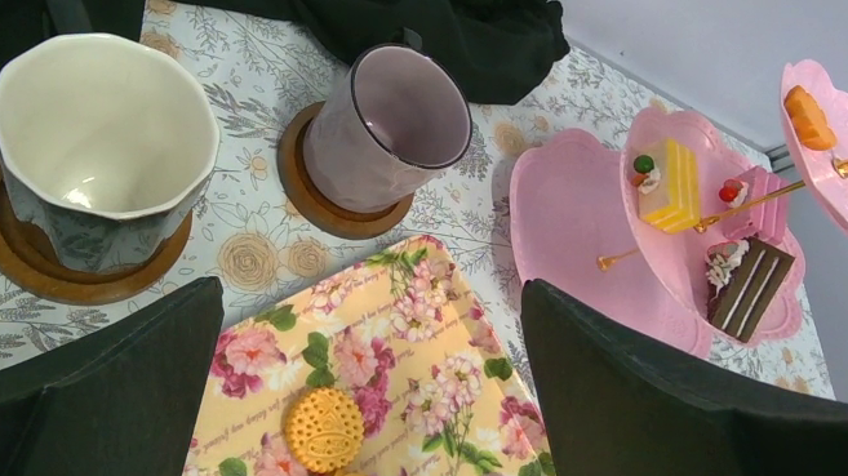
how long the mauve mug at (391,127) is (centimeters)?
About 11.6 cm.

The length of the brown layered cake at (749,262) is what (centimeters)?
About 6.8 cm.

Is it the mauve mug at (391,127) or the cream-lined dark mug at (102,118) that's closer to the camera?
The cream-lined dark mug.

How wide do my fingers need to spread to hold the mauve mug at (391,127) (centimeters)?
About 8.1 cm.

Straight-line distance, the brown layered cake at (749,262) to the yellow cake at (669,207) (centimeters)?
About 6.8 cm.

